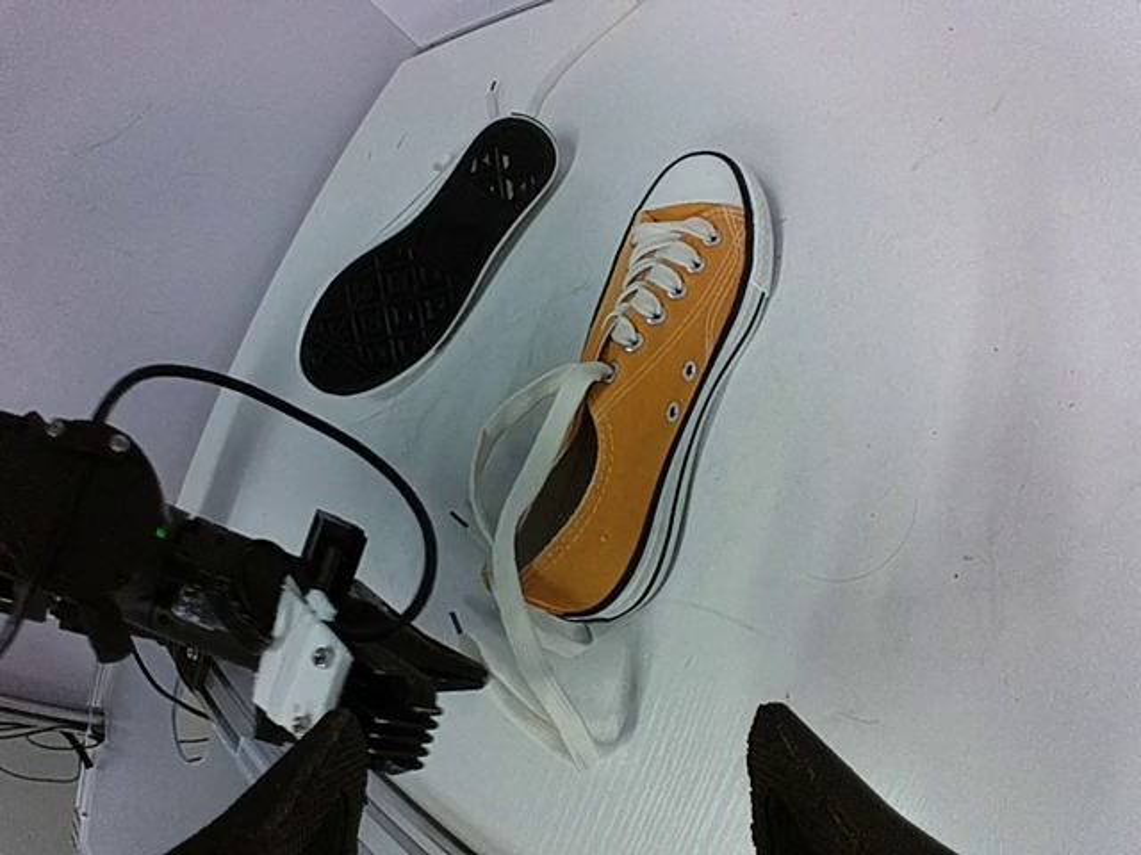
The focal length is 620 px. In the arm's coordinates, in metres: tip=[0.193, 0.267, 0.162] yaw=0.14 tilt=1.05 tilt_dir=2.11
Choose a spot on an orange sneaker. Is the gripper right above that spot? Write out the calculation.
Orange sneaker: pixel (674, 357)
Spot straight below the gripper: (795, 708)
Gap right in the image ≈ -0.019 m
Gap up in the image ≈ 0.142 m
Image right, in the arm's axes = (cos(yaw), sin(yaw)) = (cos(0.14), sin(0.14)) = (0.990, 0.140)
Image up, in the arm's axes = (-sin(yaw), cos(yaw)) = (-0.140, 0.990)
Move = gap right × image right + gap up × image up = -0.019 × (0.990, 0.140) + 0.142 × (-0.140, 0.990) = (-0.039, 0.138) m
Goal = tip + move = (0.193, 0.267) + (-0.039, 0.138) = (0.154, 0.405) m
Distance to move = √((-0.039)² + 0.138²) = 0.143 m
Lined up (within 0.02 m)? 0.143 ≥ 0.02, so no
